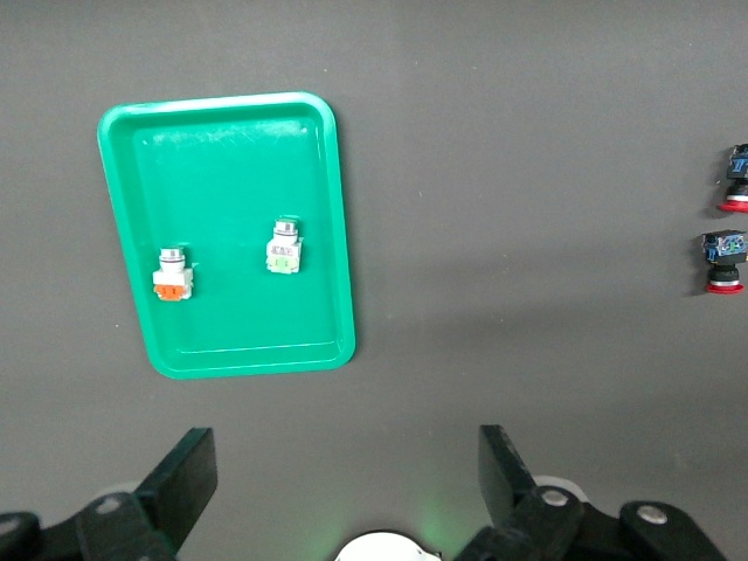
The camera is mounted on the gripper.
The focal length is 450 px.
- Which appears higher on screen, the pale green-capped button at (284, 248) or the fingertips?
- The pale green-capped button at (284, 248) is higher in the 2D image.
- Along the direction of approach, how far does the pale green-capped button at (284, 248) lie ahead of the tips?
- Approx. 37.7 cm.
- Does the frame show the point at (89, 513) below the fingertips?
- Yes.
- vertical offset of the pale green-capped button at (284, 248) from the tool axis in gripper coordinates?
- Shift 7.3 cm up.
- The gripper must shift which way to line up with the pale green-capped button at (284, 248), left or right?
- That's left.
